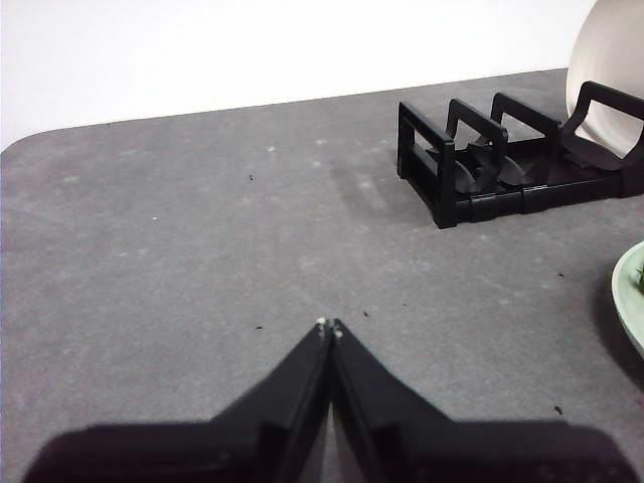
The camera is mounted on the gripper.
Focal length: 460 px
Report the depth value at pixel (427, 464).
0.052 meters
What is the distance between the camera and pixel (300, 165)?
0.528 meters
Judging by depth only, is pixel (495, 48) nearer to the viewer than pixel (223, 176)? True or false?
false
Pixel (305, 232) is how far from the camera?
0.404 meters
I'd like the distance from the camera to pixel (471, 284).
0.333 meters
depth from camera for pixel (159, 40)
0.665 meters
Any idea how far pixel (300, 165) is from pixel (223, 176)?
0.087 meters
